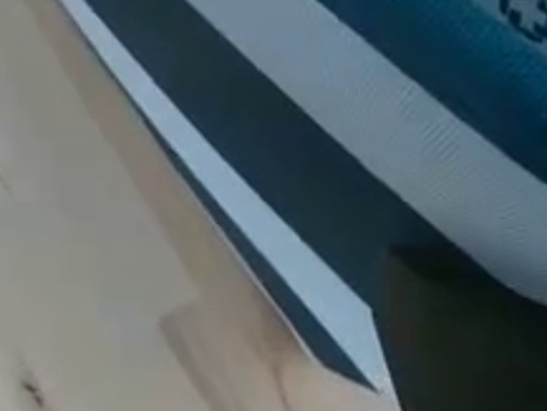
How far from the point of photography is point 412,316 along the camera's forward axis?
0.103 meters

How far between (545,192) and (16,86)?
28.0 centimetres

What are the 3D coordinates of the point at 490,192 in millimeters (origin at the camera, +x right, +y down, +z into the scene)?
(21, -2, 90)

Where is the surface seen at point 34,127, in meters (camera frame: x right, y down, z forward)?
(-0.098, -0.032, 0.325)

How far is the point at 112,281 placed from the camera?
1.043 feet

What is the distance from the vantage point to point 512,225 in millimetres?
90

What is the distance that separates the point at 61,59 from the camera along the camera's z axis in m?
0.333

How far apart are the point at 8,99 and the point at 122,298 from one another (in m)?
0.094

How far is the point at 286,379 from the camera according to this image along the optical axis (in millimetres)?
322

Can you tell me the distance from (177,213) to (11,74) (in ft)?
0.297

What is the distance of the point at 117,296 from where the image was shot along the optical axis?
317mm

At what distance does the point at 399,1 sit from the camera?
84 millimetres

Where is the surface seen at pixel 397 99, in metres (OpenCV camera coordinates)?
(0.013, -0.012, 0.093)

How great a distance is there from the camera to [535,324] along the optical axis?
88mm

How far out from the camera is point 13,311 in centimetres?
30.9
